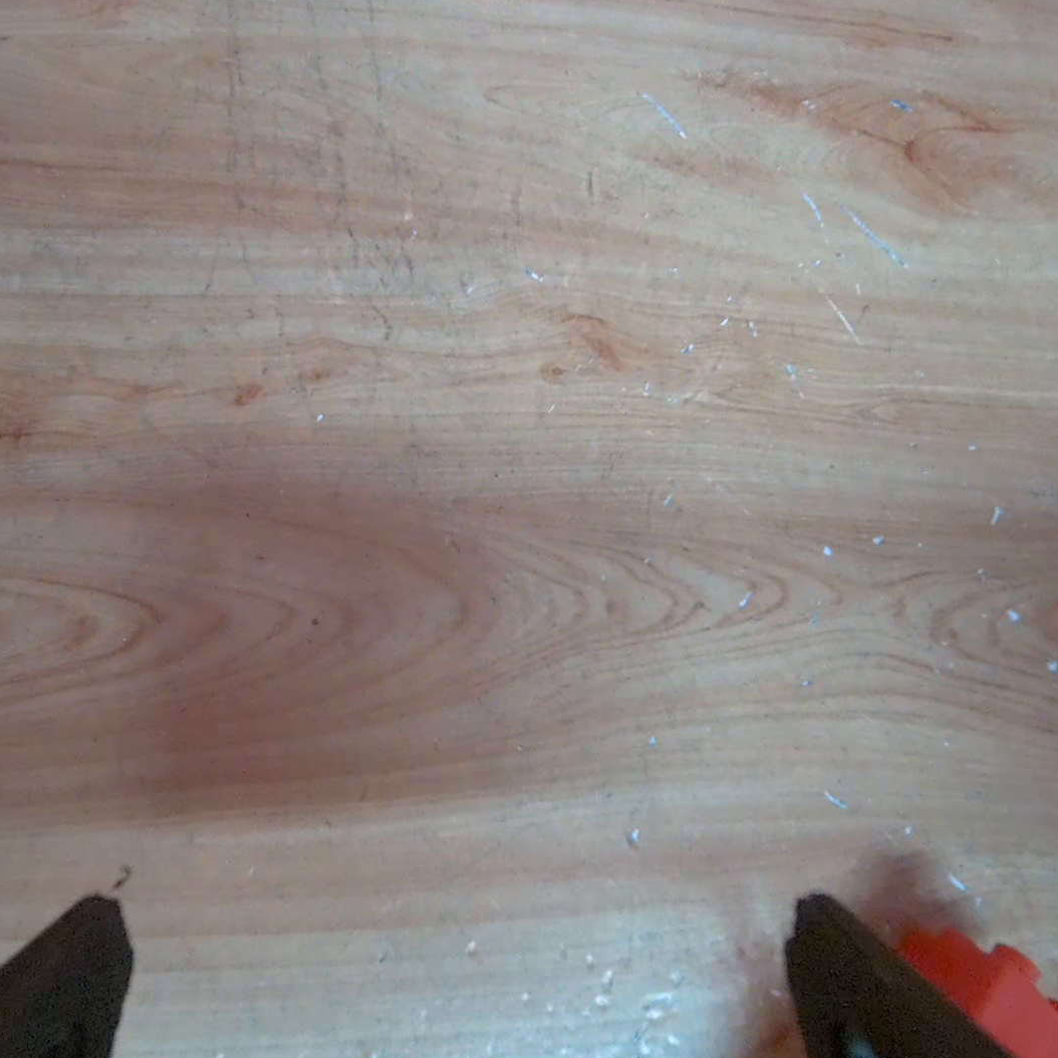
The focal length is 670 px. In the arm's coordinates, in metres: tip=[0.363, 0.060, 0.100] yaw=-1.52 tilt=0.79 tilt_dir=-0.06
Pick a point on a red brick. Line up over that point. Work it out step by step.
Red brick: pixel (996, 1005)
Going straight down, the gripper lands at: (416, 863)
Offset right in the image: about 0.131 m
Offset up in the image: about -0.028 m
Image right, in the arm's axes = (cos(yaw), sin(yaw)) = (cos(-1.52), sin(-1.52)) = (0.051, -0.999)
Image up, in the arm's axes = (-sin(yaw), cos(yaw)) = (0.999, 0.051)
Move = offset right * image right + offset up * image up = 0.131 * (0.051, -0.999) + (-0.028) * (0.999, 0.051) = (-0.021, -0.132) m
New position = tip + move = (0.363, 0.060) + (-0.021, -0.132) = (0.342, -0.072) m
Length of the move = sqrt((-0.021)^2 + (-0.132)^2) = 0.134 m
Lined up to begin with (within 0.02 m)? 0.134 >= 0.02, so no
